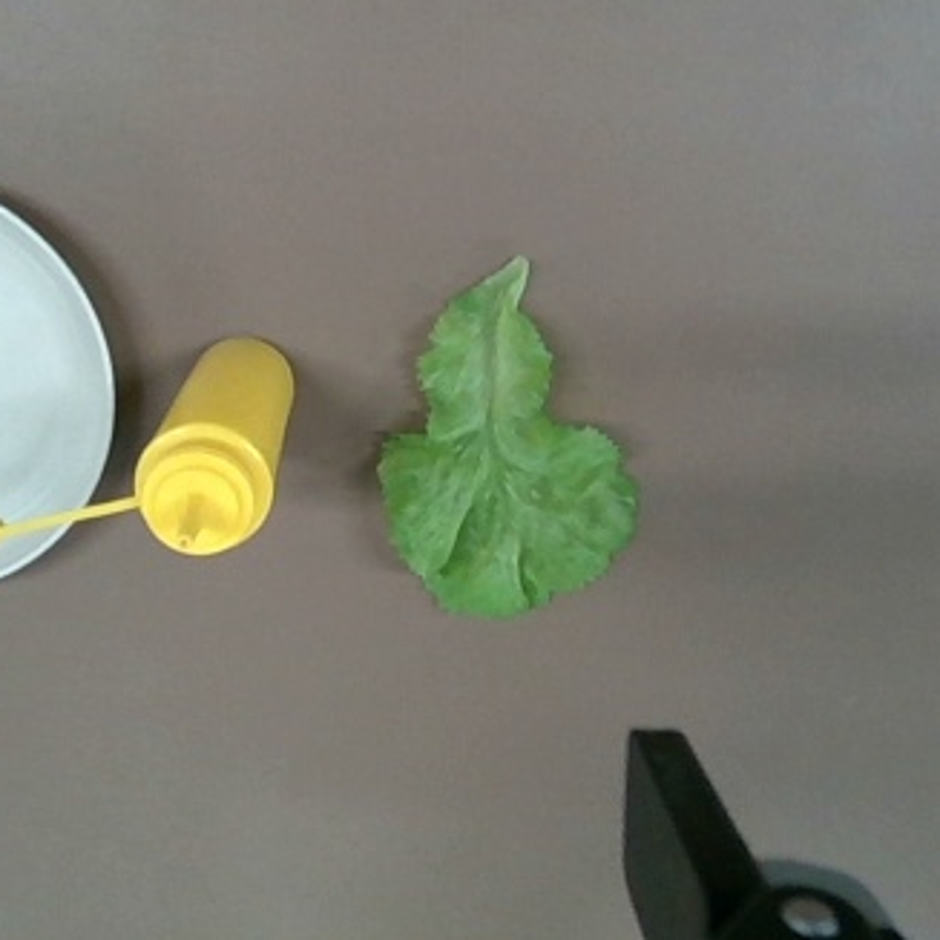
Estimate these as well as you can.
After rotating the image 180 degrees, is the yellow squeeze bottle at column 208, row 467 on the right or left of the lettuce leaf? Right
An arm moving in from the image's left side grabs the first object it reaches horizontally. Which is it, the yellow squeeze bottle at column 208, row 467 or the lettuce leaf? The yellow squeeze bottle
